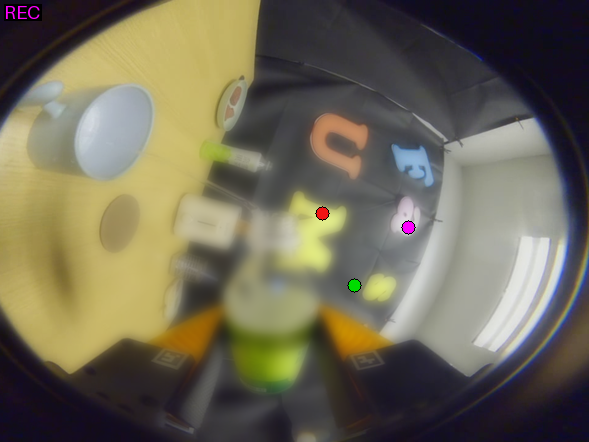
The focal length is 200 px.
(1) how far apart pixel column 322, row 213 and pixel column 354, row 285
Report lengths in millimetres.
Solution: 497
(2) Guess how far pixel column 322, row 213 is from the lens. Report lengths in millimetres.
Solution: 874
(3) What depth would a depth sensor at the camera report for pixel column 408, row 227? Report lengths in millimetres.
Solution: 1035
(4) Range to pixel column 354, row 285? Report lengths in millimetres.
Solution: 989
